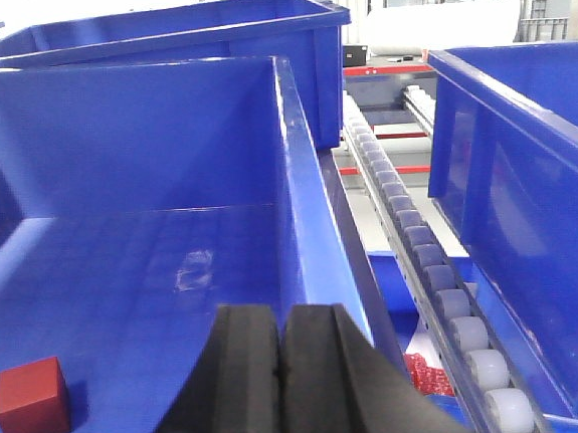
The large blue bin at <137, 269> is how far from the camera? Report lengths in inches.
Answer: The camera is separated from the large blue bin at <137, 269> by 18.4in.
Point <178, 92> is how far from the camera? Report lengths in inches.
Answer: The camera is separated from point <178, 92> by 19.8in.
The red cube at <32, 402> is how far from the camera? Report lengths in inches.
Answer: The camera is separated from the red cube at <32, 402> by 11.6in.
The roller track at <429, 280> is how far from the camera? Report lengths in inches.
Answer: The camera is separated from the roller track at <429, 280> by 17.3in.
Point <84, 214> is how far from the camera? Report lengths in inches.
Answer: The camera is separated from point <84, 214> by 22.1in.
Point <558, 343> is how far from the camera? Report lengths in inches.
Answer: The camera is separated from point <558, 343> by 13.1in.
